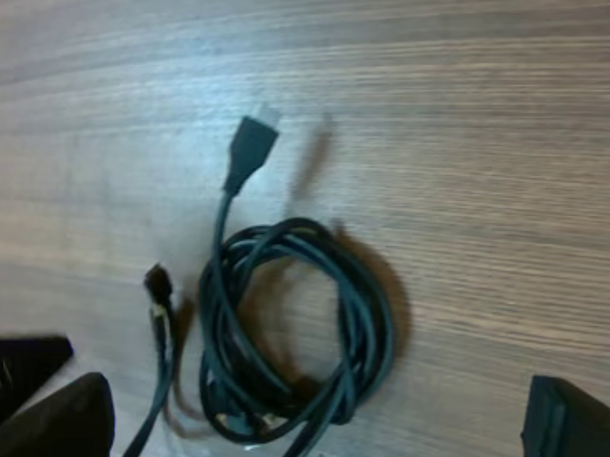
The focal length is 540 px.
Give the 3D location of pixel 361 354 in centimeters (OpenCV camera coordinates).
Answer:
(3.0, 6.6, 28.4)

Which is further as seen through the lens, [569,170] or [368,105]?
[368,105]

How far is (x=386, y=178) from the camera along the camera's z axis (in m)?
0.292

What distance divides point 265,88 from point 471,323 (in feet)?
0.590

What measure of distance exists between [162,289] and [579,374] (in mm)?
247

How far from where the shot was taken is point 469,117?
271 millimetres

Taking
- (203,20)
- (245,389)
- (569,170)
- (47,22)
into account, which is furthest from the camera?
(47,22)

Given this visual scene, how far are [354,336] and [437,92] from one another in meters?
0.135

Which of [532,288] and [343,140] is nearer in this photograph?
[532,288]

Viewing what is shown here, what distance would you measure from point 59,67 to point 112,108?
0.066 meters

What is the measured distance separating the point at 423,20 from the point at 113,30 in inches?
8.83

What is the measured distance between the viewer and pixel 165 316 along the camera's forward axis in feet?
1.174

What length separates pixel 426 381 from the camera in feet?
0.939

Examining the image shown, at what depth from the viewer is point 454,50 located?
0.894 ft

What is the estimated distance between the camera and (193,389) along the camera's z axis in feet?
1.171

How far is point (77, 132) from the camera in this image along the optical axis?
39.9 centimetres

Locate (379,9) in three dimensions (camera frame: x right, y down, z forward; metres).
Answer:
(0.042, -0.121, 0.290)

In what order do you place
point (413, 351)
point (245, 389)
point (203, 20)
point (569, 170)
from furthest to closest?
point (203, 20) → point (245, 389) → point (413, 351) → point (569, 170)

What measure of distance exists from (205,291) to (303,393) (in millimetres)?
83

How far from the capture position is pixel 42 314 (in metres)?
0.422

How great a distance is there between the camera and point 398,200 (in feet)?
0.951

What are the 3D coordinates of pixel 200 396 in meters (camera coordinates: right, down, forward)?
(-0.065, 0.104, 0.343)

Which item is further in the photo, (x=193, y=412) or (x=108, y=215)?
(x=108, y=215)
